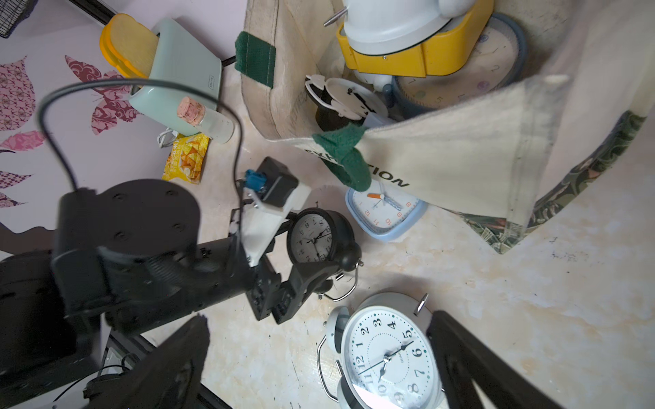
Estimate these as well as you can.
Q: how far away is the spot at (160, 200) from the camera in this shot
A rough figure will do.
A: The depth is 7 in.
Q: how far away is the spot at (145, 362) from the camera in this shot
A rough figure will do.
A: The depth is 3 in.
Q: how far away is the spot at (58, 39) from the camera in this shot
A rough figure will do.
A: The depth is 21 in.
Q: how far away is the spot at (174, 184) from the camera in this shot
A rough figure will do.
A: The depth is 7 in.
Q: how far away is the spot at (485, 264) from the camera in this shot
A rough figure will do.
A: The depth is 10 in.
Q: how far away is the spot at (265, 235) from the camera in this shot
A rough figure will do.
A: The depth is 9 in.
